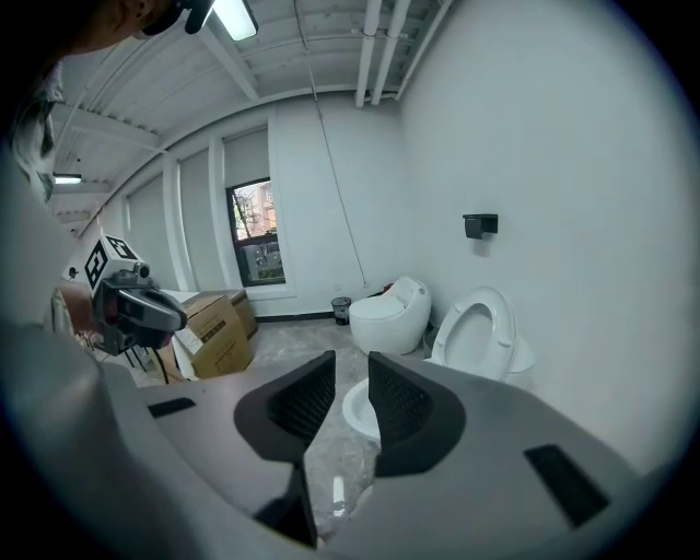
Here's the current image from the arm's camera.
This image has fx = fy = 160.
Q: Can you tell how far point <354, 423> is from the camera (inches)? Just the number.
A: 19.5
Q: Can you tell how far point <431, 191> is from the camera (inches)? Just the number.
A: 50.2
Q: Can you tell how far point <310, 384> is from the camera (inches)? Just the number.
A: 3.0
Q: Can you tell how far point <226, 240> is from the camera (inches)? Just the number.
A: 74.7
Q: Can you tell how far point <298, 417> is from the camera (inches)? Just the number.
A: 2.6
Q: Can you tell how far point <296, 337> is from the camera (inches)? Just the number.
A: 67.9
